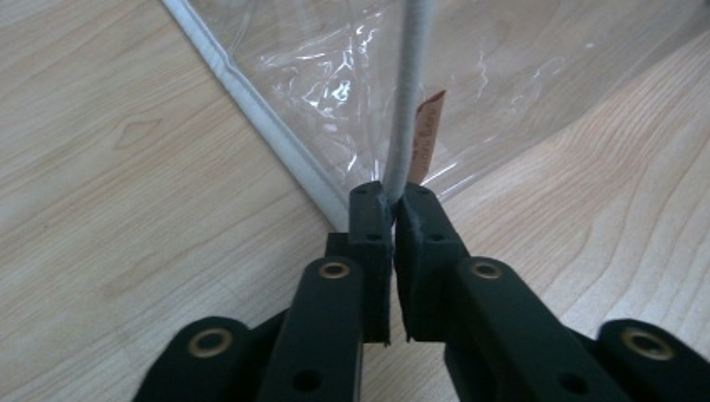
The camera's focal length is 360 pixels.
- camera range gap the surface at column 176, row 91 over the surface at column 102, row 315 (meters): 0.043
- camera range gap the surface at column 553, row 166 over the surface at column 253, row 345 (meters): 0.088
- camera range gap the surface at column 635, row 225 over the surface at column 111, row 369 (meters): 0.022
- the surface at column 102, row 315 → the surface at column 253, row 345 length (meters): 0.095
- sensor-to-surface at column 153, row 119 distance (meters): 0.159
